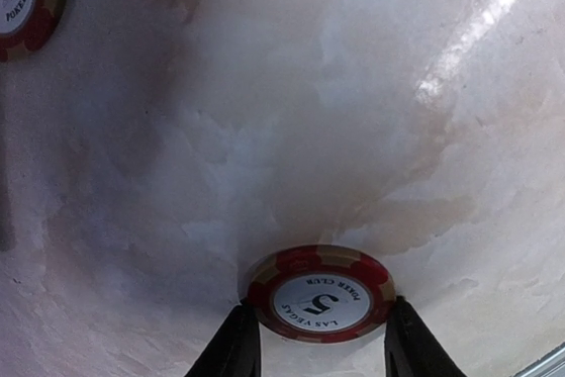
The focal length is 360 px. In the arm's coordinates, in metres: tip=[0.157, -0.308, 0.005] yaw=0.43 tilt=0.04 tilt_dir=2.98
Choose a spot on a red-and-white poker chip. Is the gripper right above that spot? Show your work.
Red-and-white poker chip: at (311, 293)
Where the gripper would land: (320, 319)
Gap right in the picture ~ -0.002 m
Gap up in the picture ~ 0.013 m
Picture right, in the arm's axes = (cos(yaw), sin(yaw)) = (cos(0.43), sin(0.43)) = (0.909, 0.417)
Picture up, in the arm's axes = (-sin(yaw), cos(yaw)) = (-0.417, 0.909)
Move = gap right * picture right + gap up * picture up = -0.002 * (0.909, 0.417) + 0.013 * (-0.417, 0.909) = (-0.007, 0.011) m
Goal = tip + move = (0.157, -0.308) + (-0.007, 0.011) = (0.150, -0.297) m
Length of the move = sqrt((-0.007)**2 + 0.011**2) = 0.013 m
Lined up (within 0.02 m)? 0.013 < 0.02, so yes
